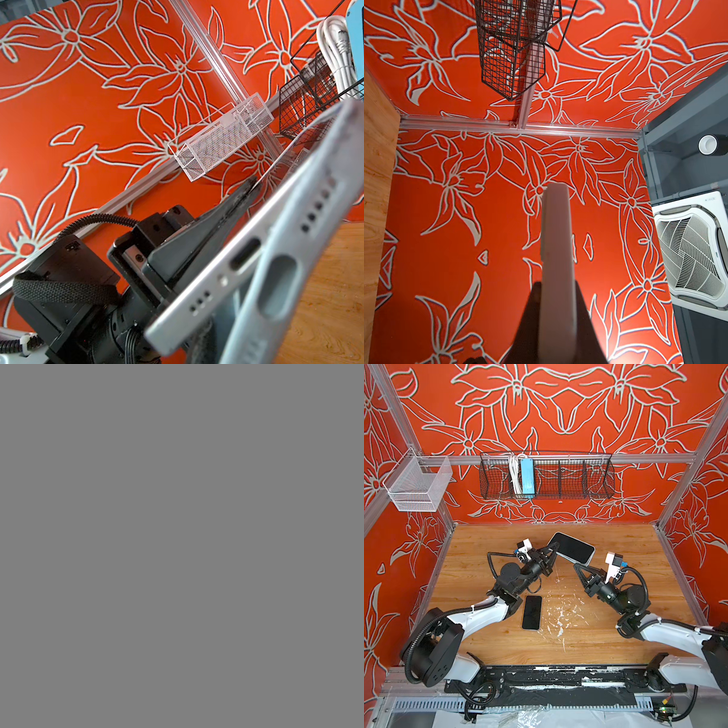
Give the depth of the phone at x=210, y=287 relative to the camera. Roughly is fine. Around 5 cm.
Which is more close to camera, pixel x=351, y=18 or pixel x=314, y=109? Pixel x=351, y=18.
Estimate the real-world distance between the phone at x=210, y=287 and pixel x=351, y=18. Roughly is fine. Around 51 cm.
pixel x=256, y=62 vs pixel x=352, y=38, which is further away Pixel x=256, y=62.
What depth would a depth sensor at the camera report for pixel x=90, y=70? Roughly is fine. Around 78 cm.
